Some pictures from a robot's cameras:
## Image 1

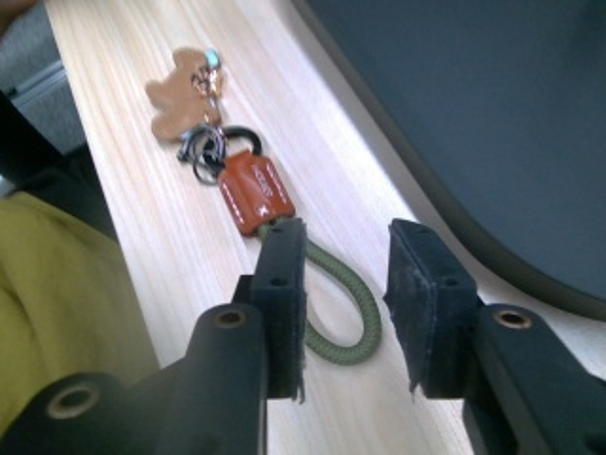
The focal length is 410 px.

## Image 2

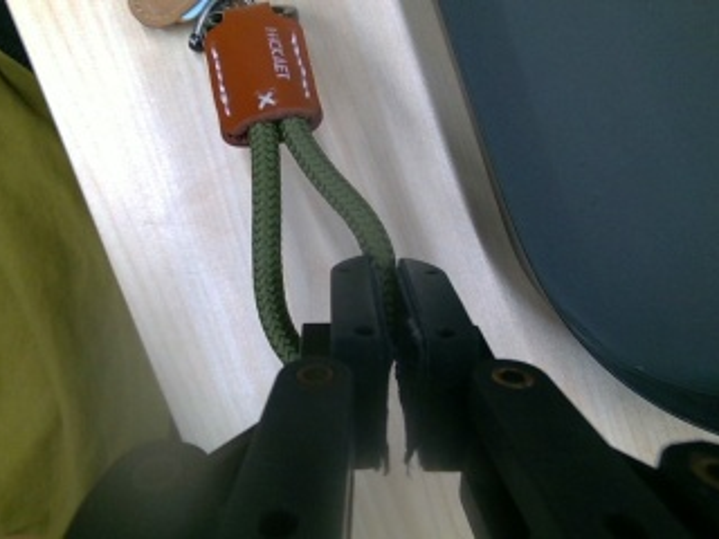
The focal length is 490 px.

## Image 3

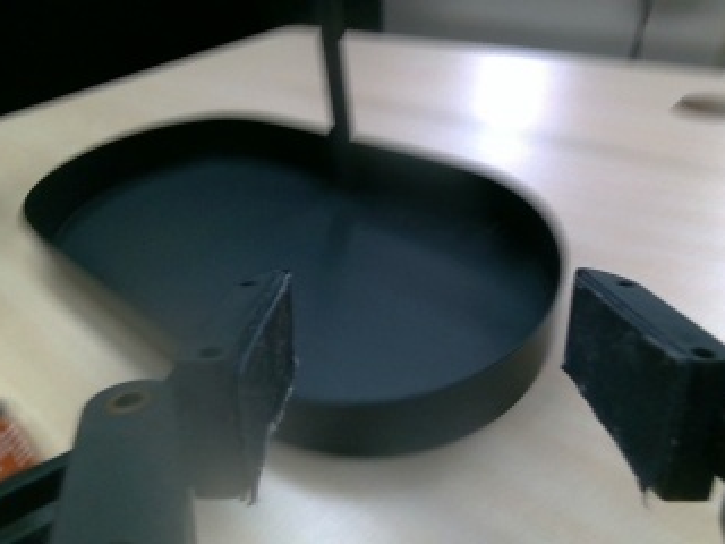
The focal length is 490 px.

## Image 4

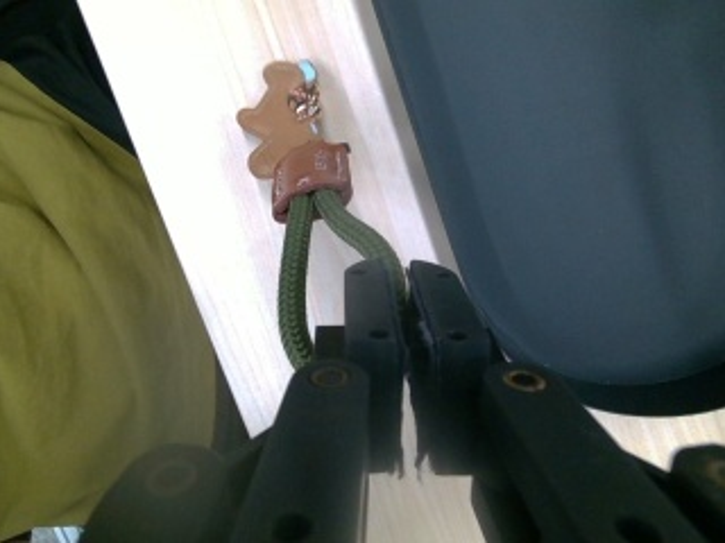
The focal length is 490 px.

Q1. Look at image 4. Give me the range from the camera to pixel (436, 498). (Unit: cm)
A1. 25.6 centimetres

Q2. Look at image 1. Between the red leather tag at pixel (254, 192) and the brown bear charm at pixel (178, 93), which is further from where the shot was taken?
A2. the brown bear charm

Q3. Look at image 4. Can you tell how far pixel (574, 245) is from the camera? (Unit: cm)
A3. 22.2 centimetres

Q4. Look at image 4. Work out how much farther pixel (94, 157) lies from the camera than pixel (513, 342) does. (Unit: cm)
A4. 6.6 centimetres

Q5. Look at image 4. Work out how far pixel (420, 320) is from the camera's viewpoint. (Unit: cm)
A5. 9.2 centimetres

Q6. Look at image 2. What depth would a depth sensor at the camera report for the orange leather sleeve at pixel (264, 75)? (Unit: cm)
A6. 11.7 centimetres

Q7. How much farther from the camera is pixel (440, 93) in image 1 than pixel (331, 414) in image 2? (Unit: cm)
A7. 11.6 centimetres

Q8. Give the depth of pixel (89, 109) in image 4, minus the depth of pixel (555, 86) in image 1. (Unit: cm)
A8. 14.3 centimetres

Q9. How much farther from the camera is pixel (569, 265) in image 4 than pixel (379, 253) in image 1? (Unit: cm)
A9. 5.8 centimetres

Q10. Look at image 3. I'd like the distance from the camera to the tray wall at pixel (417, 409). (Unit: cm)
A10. 14.6 centimetres

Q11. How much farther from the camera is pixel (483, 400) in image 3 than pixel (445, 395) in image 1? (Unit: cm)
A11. 7.6 centimetres

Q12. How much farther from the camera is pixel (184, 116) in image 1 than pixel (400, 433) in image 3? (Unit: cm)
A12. 5.3 centimetres

